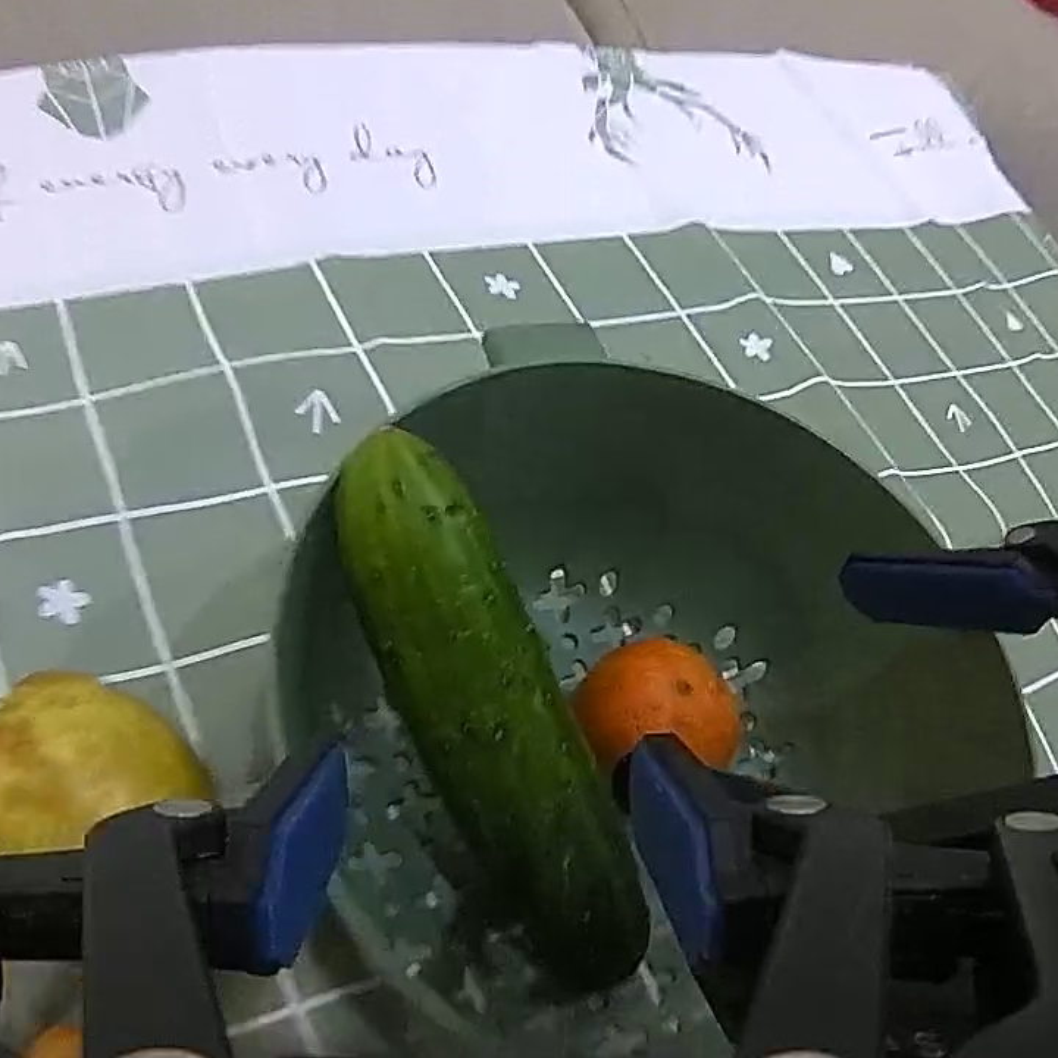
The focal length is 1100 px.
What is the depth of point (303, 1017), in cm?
24.6
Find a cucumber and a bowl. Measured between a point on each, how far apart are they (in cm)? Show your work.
Cucumber: pixel (484, 710), depth ≈ 23.9 cm
Bowl: pixel (792, 457), depth ≈ 30.6 cm
Difference across the image ≈ 10.6 cm
Depth difference = 30.6 − 23.9 = 6.7 cm
Distance = √(difference across the image² + depth difference²) = √(10.6² + 6.7²) = 12.5 cm
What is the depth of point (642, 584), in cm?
34.0
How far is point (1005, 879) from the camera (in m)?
0.09
